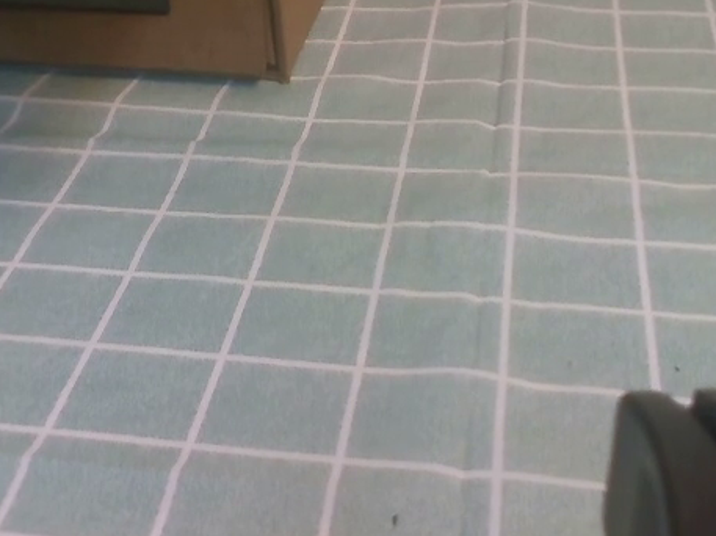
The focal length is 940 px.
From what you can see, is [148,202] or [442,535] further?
[148,202]

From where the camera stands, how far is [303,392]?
1.009 ft

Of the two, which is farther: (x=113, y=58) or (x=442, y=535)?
(x=113, y=58)

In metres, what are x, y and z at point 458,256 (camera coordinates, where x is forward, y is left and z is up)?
(0.359, -0.038, 0.004)

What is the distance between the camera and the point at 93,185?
40.5cm

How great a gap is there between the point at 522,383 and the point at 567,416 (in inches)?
0.73

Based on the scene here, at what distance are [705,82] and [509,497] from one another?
0.26 meters

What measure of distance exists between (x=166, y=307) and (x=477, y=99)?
0.617 ft

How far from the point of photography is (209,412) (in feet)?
0.99

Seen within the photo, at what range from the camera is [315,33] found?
0.51 m

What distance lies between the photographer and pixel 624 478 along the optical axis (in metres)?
0.11

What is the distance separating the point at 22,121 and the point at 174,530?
25.5cm

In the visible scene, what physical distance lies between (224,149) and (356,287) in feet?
0.37

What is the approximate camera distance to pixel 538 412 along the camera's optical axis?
0.979ft

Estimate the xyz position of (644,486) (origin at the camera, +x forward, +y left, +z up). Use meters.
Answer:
(0.088, -0.026, -0.020)

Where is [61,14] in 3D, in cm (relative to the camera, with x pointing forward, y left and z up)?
(46.0, 14.4, 12.4)

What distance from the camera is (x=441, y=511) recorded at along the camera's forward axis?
27.1cm

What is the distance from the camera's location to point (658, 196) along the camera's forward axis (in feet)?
1.25

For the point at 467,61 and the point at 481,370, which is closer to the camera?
the point at 481,370

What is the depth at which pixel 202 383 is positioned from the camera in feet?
1.03

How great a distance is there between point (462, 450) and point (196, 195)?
0.561 ft
